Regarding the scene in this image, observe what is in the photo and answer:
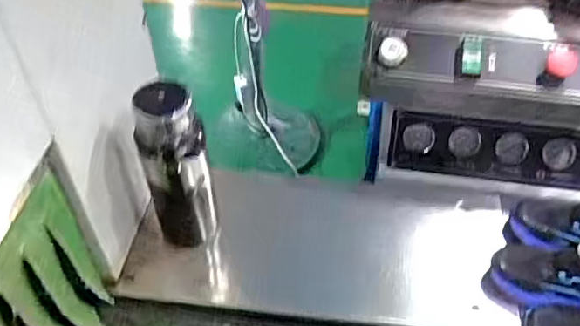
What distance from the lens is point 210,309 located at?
28.40 inches

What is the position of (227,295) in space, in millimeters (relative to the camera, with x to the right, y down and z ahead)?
(-85, 182, 750)

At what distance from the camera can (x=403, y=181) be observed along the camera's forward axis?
3.087 ft

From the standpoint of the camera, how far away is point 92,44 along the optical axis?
65.7cm

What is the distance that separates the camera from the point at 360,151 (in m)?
1.542

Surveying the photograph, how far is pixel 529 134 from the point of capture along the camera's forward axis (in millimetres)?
915

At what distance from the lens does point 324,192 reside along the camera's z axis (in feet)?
2.862

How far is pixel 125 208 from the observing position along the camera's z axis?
29.78 inches

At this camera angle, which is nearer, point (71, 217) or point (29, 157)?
point (29, 157)

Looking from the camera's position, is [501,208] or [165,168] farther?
[501,208]

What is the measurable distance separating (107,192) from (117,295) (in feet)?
0.446

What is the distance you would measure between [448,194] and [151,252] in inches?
19.20

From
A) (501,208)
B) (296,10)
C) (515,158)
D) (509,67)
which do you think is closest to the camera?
(509,67)

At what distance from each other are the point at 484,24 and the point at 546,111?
18.5 centimetres

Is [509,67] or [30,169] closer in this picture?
[30,169]

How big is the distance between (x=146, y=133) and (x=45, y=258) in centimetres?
17.0

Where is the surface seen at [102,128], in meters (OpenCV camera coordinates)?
(-0.227, -0.042, 0.678)

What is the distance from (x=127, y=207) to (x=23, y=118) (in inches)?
10.27

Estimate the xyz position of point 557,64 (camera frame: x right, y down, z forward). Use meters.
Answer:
(0.366, -0.135, 0.735)

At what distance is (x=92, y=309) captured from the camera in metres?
0.681

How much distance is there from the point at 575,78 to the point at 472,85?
0.137 m

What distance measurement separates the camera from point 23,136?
0.531m

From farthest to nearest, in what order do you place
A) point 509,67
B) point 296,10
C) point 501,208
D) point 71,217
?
1. point 296,10
2. point 501,208
3. point 509,67
4. point 71,217
